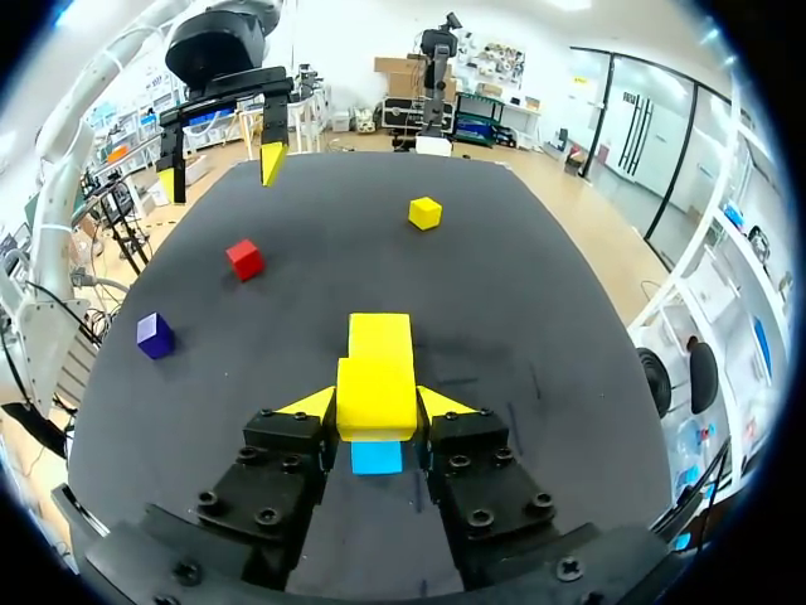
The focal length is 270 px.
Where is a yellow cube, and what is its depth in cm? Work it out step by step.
Position in the image: (423, 211)
Edge pixels: (409, 213), (441, 213)
Span in pixels = 441 - 409 = 32 px
True span: about 4.2 cm
Distance = focal length * true span / span in pixels = 270 * 4.2 / 32 = 35.4 cm
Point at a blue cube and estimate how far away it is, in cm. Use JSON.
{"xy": [373, 456], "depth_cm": 13.7}
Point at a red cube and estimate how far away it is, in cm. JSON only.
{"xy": [244, 255], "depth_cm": 25.4}
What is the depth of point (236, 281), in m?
0.266
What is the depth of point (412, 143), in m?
2.768
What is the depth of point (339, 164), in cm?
48.7
